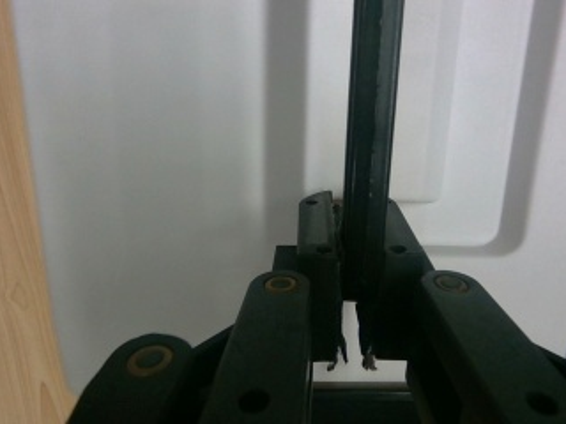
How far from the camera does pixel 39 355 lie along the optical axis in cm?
30.4

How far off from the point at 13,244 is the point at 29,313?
0.054 m

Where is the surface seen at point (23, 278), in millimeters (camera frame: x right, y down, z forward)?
(-187, 48, 289)

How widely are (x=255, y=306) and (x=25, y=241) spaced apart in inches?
10.86

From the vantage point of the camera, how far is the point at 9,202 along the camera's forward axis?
0.275 metres

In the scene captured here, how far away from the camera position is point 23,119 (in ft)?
0.858

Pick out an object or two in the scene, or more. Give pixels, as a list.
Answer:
- thin dark bar (374,124)
- white lid (152,149)

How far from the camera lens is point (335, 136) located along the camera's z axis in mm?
169

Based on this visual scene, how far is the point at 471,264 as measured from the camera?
7.16 inches

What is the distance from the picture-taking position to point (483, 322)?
6.2cm

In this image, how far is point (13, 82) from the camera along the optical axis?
0.256m

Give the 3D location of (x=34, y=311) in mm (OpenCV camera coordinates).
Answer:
(-183, 74, 295)

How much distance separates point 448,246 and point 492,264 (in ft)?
0.077

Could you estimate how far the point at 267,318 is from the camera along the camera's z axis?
65 mm

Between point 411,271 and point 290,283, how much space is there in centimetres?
2.6
